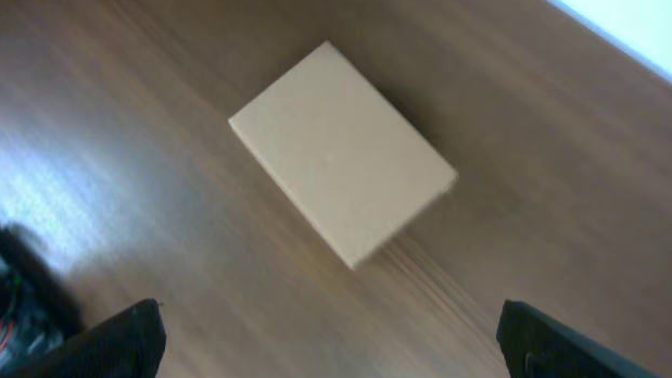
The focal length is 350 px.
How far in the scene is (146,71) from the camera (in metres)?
0.503

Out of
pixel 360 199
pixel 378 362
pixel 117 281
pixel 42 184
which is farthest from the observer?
pixel 42 184

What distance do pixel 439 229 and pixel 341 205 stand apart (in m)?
0.157

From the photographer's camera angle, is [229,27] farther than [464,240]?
Yes

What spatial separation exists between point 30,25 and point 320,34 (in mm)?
444

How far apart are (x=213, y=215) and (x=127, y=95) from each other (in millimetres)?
222

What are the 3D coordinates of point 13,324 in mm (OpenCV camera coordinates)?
(-370, 155, 399)

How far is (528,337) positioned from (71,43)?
0.670 meters

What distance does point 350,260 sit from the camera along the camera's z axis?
0.331 meters

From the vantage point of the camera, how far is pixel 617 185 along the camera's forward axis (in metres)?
0.435

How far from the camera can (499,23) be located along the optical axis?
0.490 metres

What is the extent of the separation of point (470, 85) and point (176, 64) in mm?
414

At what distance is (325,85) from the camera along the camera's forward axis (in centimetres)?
37.0

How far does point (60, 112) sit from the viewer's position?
0.495m

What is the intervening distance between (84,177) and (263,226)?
0.259 m

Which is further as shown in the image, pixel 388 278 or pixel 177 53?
pixel 177 53

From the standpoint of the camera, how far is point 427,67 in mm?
482

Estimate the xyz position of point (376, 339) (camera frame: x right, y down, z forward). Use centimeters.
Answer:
(4.7, 17.6, 41.1)

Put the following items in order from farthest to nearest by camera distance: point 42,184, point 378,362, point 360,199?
point 42,184 > point 378,362 > point 360,199

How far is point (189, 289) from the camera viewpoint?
0.434 m

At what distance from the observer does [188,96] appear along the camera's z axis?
490 mm

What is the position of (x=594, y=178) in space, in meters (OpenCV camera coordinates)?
(0.323, -0.013, 0.438)

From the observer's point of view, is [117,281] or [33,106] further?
[33,106]
